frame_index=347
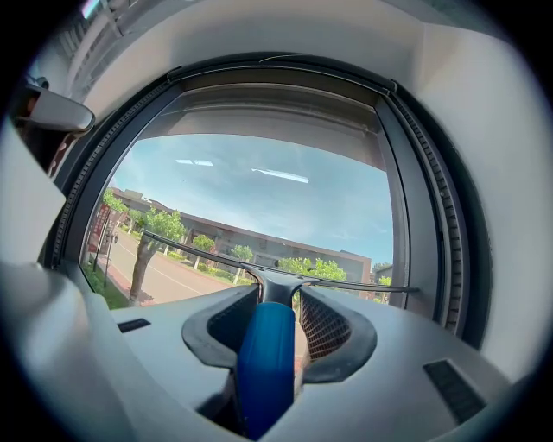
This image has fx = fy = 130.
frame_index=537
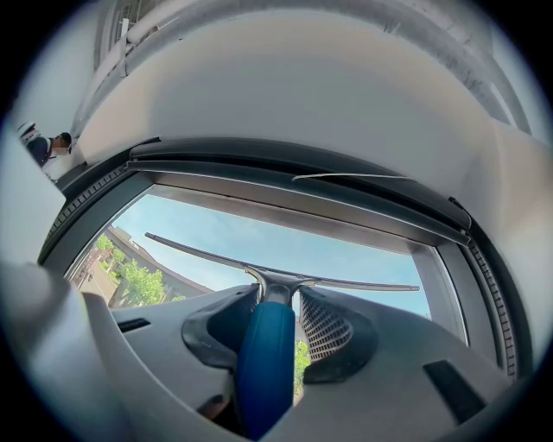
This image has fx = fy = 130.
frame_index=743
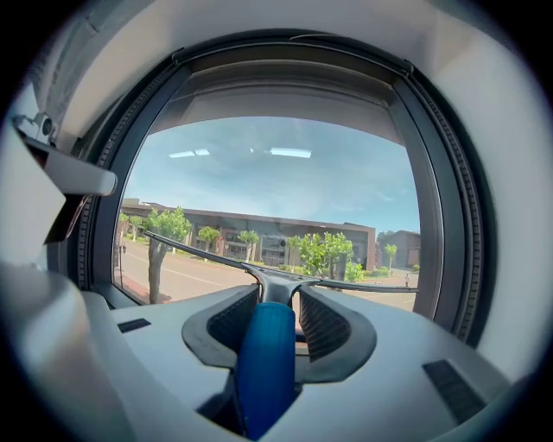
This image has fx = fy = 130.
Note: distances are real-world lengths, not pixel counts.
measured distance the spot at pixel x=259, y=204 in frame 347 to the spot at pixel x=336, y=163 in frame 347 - 10.0 inches
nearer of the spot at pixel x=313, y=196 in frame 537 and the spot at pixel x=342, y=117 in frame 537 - The spot at pixel x=313, y=196 in frame 537
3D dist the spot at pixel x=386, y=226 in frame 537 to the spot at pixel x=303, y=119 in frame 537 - 9.8 inches
